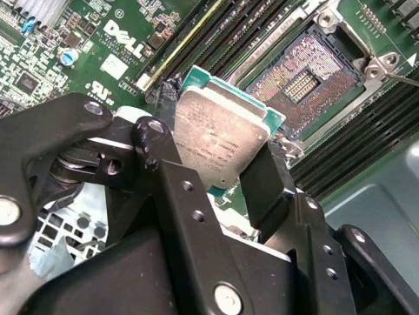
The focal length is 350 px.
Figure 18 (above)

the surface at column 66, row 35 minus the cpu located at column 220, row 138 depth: 5.0 centimeters
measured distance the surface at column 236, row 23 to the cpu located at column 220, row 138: 8.4 centimeters
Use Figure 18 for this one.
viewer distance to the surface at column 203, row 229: 7.8 centimeters
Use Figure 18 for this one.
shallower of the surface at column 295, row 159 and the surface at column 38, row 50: The surface at column 38, row 50
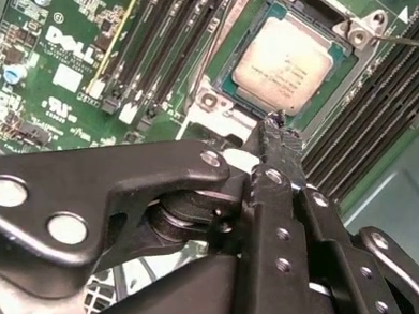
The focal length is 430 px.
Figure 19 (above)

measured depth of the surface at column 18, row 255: 6.5 centimeters
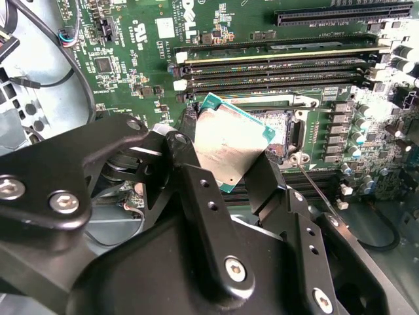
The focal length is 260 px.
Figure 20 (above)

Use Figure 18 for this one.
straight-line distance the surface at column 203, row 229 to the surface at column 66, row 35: 16.9 centimeters
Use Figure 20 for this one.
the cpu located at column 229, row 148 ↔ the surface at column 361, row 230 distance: 19.3 centimeters
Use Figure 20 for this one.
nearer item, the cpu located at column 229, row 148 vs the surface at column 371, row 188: The cpu located at column 229, row 148
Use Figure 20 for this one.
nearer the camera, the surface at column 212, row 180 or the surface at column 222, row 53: The surface at column 212, row 180
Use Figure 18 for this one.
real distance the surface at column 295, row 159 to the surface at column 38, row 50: 18.2 centimeters
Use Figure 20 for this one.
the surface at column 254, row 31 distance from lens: 18.7 centimeters
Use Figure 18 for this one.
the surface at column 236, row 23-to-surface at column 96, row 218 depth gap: 9.3 centimeters
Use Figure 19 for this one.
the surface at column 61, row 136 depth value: 25.7 centimeters
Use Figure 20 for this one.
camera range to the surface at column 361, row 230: 25.4 centimeters
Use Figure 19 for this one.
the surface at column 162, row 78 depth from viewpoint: 23.3 centimeters
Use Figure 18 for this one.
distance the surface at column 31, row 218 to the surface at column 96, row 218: 23.6 centimeters
